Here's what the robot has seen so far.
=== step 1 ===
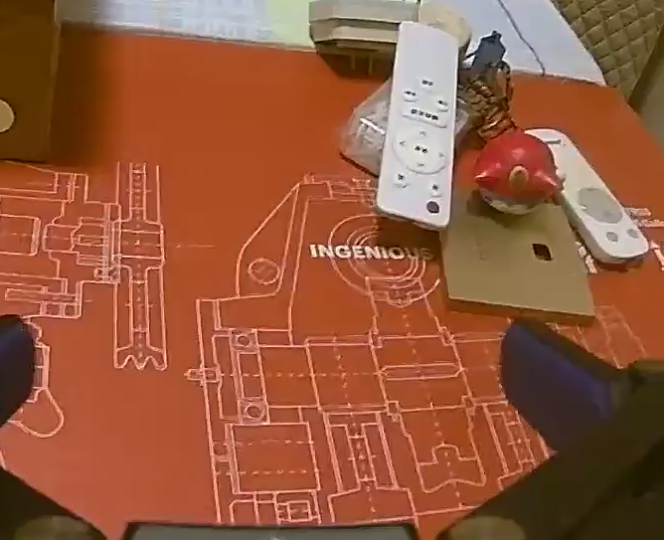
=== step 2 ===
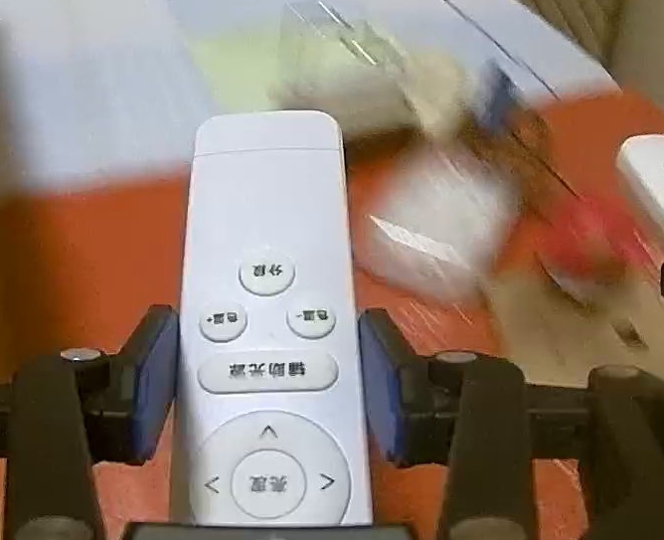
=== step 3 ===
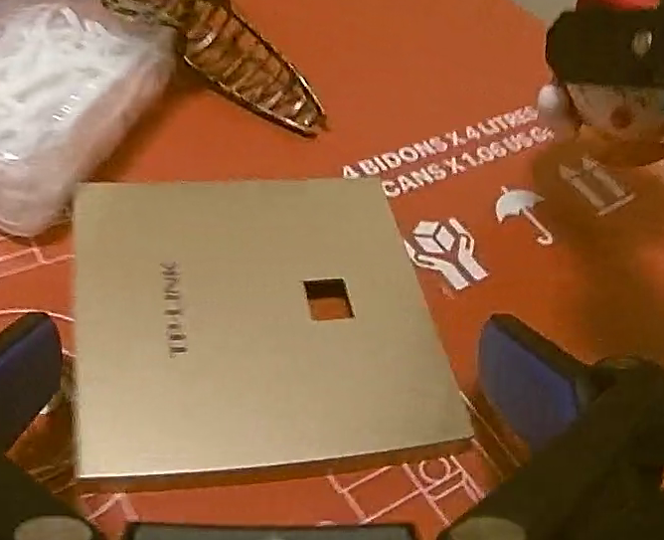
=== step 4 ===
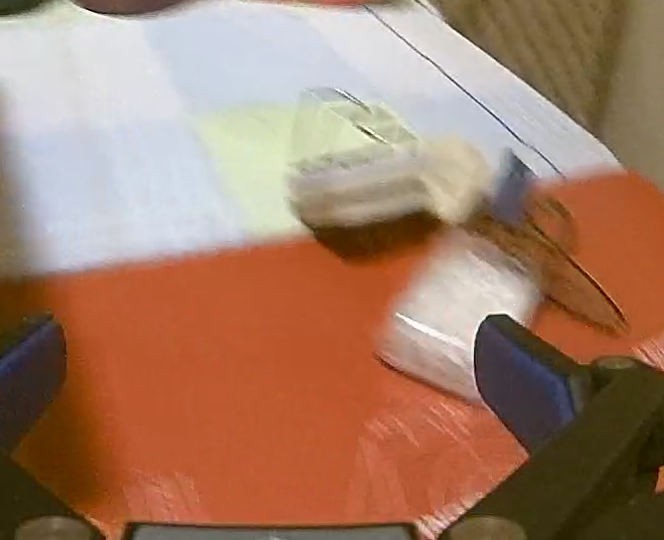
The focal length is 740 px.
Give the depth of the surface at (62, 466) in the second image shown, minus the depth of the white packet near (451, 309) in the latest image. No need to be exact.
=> -27 cm
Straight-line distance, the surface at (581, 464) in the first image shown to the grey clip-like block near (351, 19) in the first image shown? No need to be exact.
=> around 42 cm
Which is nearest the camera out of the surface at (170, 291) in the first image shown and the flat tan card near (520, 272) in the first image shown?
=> the surface at (170, 291) in the first image shown
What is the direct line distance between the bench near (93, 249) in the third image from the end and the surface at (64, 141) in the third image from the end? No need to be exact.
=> around 9 cm
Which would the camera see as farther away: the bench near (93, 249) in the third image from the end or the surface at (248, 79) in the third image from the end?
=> the surface at (248, 79) in the third image from the end
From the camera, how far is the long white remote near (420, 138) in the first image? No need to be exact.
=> around 39 cm
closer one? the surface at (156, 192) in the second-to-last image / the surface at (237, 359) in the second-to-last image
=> the surface at (237, 359) in the second-to-last image
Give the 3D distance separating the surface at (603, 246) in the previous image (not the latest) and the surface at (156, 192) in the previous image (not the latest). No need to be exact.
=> around 14 cm
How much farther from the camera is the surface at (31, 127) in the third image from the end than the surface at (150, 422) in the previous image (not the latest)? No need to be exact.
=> 25 cm
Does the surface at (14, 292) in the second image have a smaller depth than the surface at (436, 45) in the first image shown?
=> yes
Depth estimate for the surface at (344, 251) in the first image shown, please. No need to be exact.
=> around 38 cm
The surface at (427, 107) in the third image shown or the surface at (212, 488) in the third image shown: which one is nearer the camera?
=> the surface at (212, 488) in the third image shown
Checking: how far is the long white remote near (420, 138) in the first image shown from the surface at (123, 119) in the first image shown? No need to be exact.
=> around 17 cm
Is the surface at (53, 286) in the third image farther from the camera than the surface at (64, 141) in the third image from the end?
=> no
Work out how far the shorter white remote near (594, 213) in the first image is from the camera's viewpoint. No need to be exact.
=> around 43 cm
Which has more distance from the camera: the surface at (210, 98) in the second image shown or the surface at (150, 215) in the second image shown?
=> the surface at (210, 98) in the second image shown
